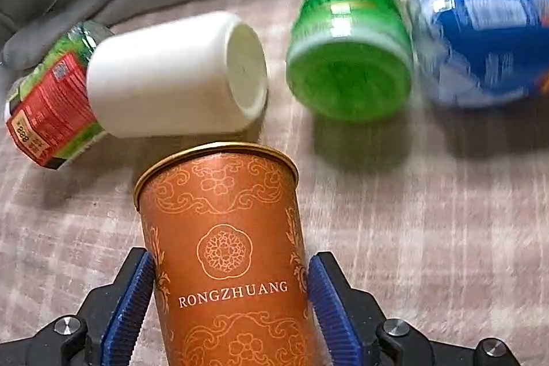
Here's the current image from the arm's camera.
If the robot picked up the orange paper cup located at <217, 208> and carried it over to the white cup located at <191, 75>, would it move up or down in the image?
up

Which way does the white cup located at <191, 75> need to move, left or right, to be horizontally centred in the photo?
right

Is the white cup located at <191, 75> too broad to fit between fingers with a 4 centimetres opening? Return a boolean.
true

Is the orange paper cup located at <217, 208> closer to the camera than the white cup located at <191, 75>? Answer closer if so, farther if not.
closer

